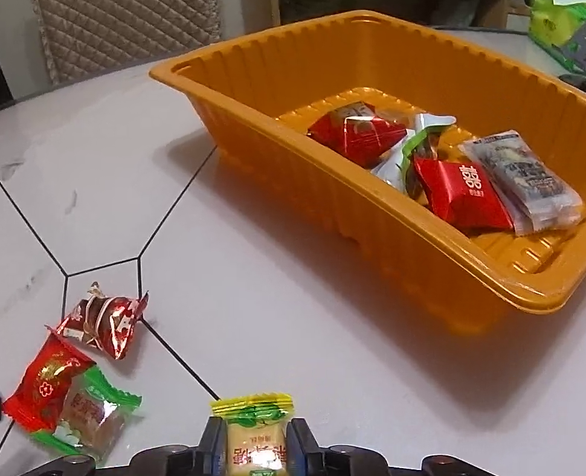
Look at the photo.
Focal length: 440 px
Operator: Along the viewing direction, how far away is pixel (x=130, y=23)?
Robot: That's 95.3 cm.
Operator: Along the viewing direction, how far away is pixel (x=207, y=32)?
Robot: That's 100.8 cm.
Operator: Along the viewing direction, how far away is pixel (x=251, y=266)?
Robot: That's 23.7 cm.
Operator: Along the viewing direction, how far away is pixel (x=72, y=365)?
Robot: That's 17.3 cm.
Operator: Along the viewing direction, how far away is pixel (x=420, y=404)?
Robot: That's 17.5 cm.
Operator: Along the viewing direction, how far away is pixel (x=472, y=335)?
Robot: That's 19.9 cm.
